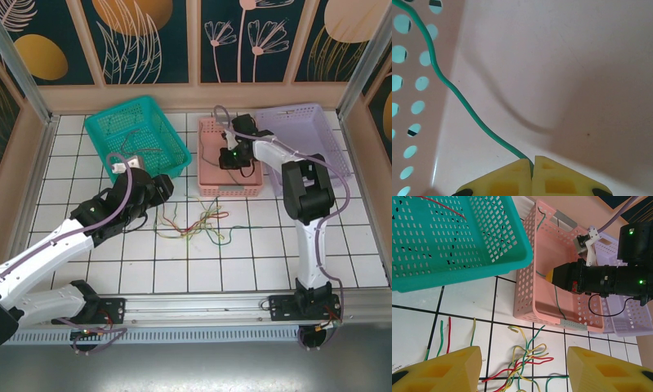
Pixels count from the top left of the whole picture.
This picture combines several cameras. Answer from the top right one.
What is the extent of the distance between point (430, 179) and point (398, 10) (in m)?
0.11

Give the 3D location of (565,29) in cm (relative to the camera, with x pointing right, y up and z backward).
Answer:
(2.2, 3.6, -9.9)

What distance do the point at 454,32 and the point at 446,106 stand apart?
0.05 metres

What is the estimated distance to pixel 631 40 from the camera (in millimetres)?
88

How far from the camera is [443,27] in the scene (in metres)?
0.11

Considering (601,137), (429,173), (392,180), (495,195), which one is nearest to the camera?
(495,195)

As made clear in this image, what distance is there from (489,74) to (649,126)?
0.294 ft

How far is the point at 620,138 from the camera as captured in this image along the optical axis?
0.09 m

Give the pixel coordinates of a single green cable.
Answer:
(462, 99)

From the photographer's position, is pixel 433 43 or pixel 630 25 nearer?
pixel 630 25

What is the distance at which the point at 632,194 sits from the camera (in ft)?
0.30

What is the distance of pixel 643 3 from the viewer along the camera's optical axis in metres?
0.09

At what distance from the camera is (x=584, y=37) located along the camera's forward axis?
0.10 metres

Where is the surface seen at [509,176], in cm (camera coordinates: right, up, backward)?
(-0.5, -3.0, -7.2)

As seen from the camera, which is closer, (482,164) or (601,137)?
(601,137)

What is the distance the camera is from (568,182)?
0.07 m

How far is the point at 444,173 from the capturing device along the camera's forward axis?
13.8 centimetres
